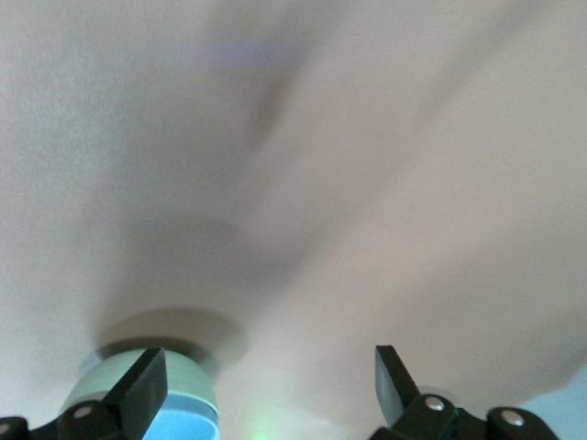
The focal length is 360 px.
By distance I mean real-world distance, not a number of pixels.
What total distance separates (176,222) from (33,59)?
11.0cm

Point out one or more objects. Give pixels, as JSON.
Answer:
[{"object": "blue bowl", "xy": [175, 430]}, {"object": "green bowl", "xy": [170, 380]}]

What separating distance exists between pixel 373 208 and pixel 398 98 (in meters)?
0.079

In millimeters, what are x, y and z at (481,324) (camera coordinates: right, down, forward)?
(201, 112, 381)

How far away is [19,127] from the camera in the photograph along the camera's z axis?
0.175 m

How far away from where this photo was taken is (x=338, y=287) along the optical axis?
30.1cm

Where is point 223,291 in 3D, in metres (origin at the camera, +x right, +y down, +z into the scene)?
(-0.058, 0.056, 0.283)

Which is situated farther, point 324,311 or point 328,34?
point 324,311

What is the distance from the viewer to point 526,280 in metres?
0.339

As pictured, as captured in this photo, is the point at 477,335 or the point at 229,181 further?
the point at 477,335

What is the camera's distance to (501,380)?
48.4cm

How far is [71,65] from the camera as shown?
0.160 metres

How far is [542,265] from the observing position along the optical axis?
0.327 metres

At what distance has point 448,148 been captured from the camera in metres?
0.224

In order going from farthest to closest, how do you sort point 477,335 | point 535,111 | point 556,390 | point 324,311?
point 556,390, point 477,335, point 324,311, point 535,111

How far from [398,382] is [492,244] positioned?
22.3 centimetres

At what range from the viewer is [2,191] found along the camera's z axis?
196 mm

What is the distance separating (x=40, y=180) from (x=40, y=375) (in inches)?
8.70
